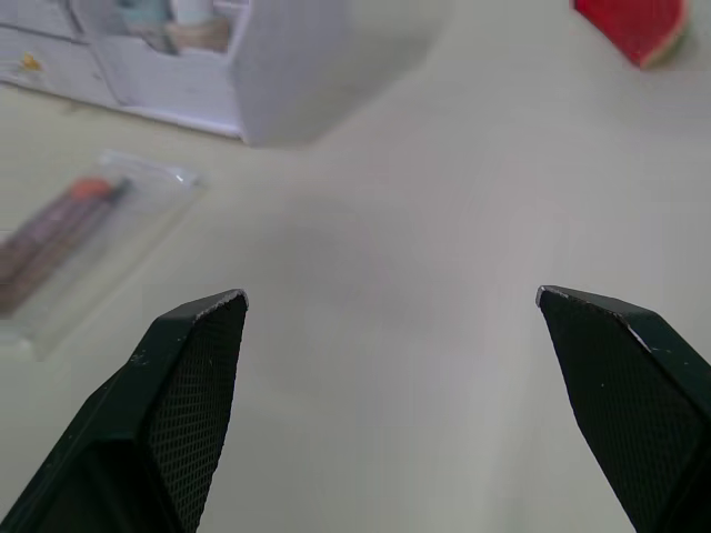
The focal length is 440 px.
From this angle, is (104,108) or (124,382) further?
(104,108)

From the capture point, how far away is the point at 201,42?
0.966 feet

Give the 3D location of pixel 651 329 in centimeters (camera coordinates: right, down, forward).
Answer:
(4.8, 1.1, 7.0)

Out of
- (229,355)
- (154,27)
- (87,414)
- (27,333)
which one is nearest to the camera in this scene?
(87,414)

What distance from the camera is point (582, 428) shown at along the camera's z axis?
0.085 m

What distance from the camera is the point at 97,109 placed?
0.364 metres

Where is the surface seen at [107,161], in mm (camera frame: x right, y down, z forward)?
(-181, -72, 319)

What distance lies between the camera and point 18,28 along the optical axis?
1.063ft

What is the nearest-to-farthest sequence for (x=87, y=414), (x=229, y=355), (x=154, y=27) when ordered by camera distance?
(x=87, y=414) → (x=229, y=355) → (x=154, y=27)

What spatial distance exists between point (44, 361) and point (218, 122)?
19.4cm

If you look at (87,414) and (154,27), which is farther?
(154,27)

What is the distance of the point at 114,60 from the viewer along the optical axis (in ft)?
1.047

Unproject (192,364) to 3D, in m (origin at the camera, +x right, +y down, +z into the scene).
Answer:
(-0.026, 0.017, 0.069)

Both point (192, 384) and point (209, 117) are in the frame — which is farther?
point (209, 117)

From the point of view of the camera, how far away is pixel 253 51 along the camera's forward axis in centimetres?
29.5

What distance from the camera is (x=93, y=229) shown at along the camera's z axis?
0.273 meters

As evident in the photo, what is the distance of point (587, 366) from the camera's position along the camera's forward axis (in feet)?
0.272

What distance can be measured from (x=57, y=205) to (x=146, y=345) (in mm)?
277

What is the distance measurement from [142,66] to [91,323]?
19.2 cm

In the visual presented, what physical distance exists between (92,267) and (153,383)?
0.756ft

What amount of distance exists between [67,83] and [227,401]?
0.377m

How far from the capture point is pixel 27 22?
0.316 metres

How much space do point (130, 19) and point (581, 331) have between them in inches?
13.52
